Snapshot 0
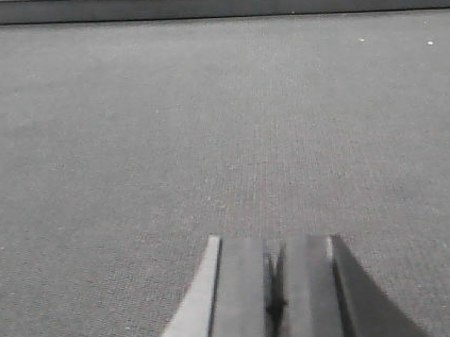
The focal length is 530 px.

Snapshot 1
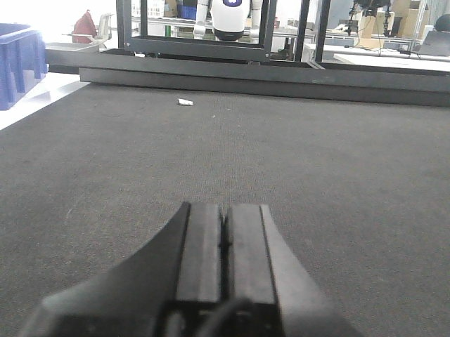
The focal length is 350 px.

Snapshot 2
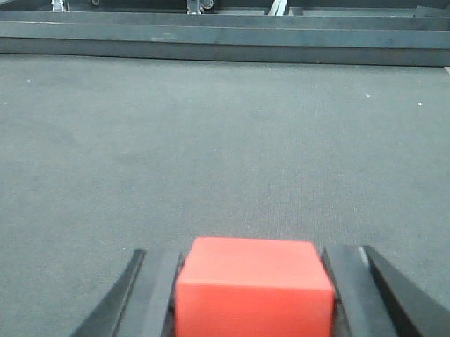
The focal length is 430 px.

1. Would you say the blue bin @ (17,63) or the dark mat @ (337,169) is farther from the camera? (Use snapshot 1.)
the blue bin
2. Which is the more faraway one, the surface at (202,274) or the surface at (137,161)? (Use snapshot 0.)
the surface at (137,161)
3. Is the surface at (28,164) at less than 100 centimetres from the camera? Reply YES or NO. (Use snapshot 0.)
YES
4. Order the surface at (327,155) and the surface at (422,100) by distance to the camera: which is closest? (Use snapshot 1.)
the surface at (327,155)
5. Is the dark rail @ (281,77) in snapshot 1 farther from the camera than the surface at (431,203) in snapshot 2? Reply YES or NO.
YES
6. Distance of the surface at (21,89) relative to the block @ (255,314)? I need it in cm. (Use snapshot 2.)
91.3 centimetres
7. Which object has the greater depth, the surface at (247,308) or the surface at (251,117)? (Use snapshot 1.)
the surface at (251,117)
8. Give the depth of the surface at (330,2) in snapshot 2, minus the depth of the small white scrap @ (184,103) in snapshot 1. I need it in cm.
95.0 centimetres
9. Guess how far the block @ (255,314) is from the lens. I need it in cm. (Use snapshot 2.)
9.0 centimetres
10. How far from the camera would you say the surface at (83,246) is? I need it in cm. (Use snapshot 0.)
35.9 centimetres
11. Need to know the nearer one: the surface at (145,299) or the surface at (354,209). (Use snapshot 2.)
the surface at (145,299)
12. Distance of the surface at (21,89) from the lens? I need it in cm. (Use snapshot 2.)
88.4 centimetres
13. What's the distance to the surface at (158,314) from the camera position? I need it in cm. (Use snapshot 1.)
6.1 centimetres
